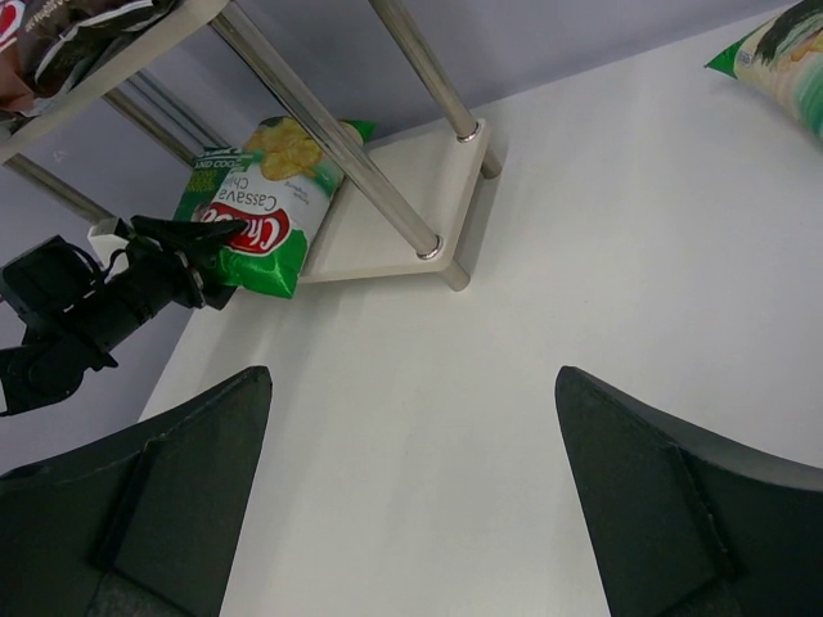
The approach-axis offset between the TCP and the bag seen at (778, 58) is 32.1 centimeters.
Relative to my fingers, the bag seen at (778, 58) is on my right.
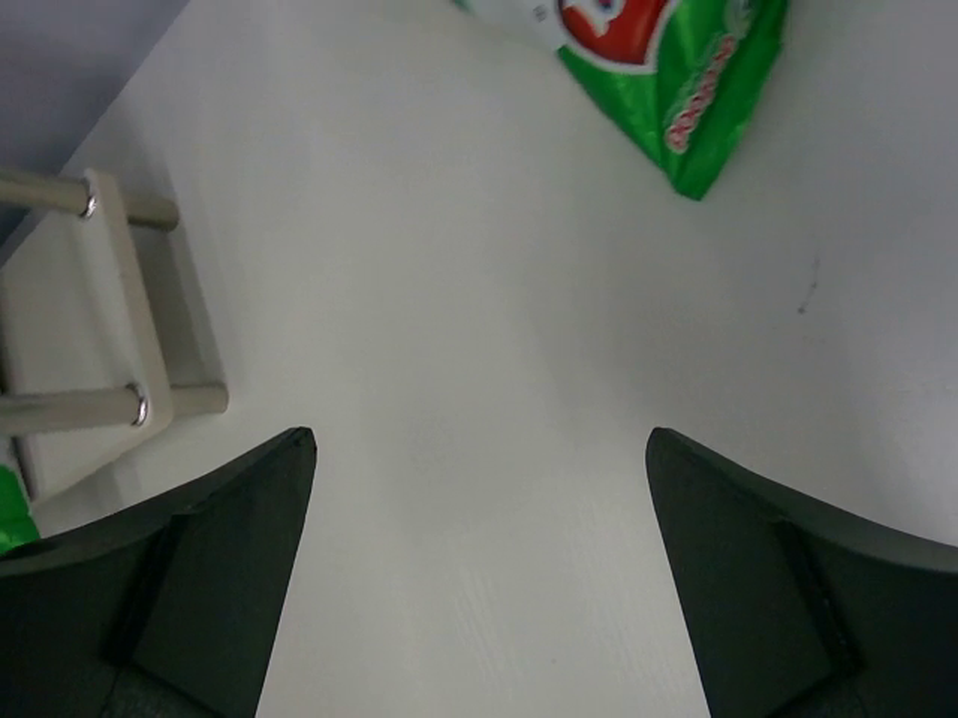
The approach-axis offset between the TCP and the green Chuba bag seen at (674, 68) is 15.2 centimeters.
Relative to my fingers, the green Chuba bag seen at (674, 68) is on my right.
